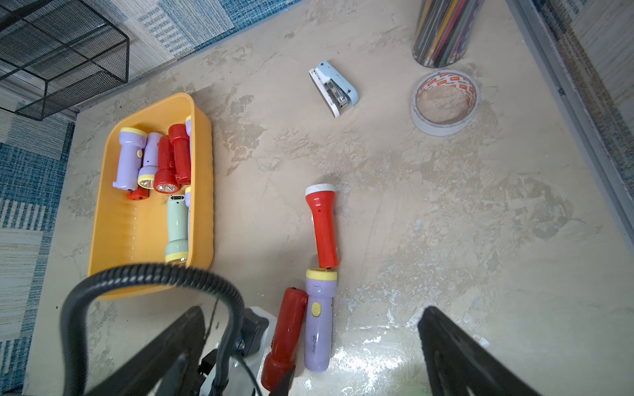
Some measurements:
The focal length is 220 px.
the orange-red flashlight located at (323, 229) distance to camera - 334 mm
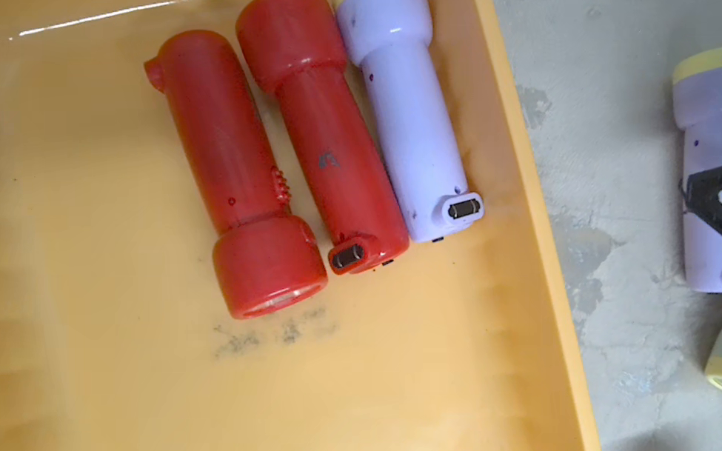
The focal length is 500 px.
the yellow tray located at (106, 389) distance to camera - 256 mm
